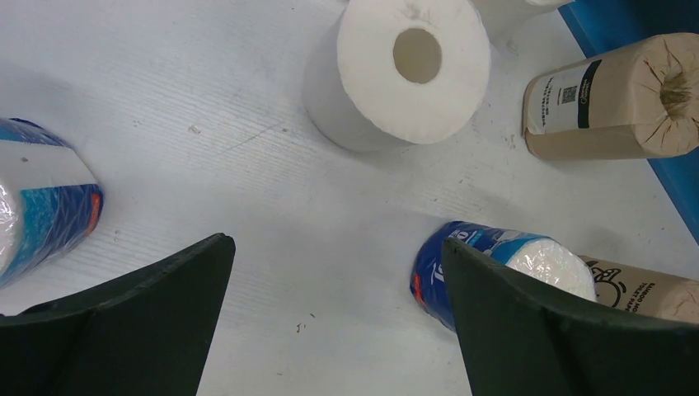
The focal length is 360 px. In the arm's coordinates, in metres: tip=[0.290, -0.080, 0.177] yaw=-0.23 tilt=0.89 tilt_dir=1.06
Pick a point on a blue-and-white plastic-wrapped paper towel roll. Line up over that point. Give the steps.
Blue-and-white plastic-wrapped paper towel roll: at (52, 198)
Spot straight below the gripper: (280, 213)
Offset right in the image ≈ -0.137 m
Offset up in the image ≈ 0.015 m
Image right, in the arm's axes = (cos(yaw), sin(yaw)) = (cos(-0.23), sin(-0.23)) = (0.974, -0.228)
Image up, in the arm's axes = (-sin(yaw), cos(yaw)) = (0.228, 0.974)
Move = offset right × image right + offset up × image up = -0.137 × (0.974, -0.228) + 0.015 × (0.228, 0.974) = (-0.130, 0.046) m
New position = tip + move = (0.290, -0.080) + (-0.130, 0.046) = (0.160, -0.034) m
Distance to move = √((-0.130)² + 0.046²) = 0.138 m
Lined up already (within 0.02 m)? 0.138 ≥ 0.02, so no
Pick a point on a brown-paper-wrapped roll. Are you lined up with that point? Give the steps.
Brown-paper-wrapped roll: at (612, 106)
Spot straight below the gripper: (280, 213)
Offset right in the image ≈ 0.250 m
Offset up in the image ≈ 0.090 m
Image right, in the arm's axes = (cos(yaw), sin(yaw)) = (cos(-0.23), sin(-0.23)) = (0.974, -0.228)
Image up, in the arm's axes = (-sin(yaw), cos(yaw)) = (0.228, 0.974)
Move = offset right × image right + offset up × image up = 0.250 × (0.974, -0.228) + 0.090 × (0.228, 0.974) = (0.264, 0.031) m
New position = tip + move = (0.290, -0.080) + (0.264, 0.031) = (0.554, -0.049) m
Distance to move = √(0.264² + 0.031²) = 0.266 m
Lined up (within 0.02 m)? 0.266 ≥ 0.02, so no
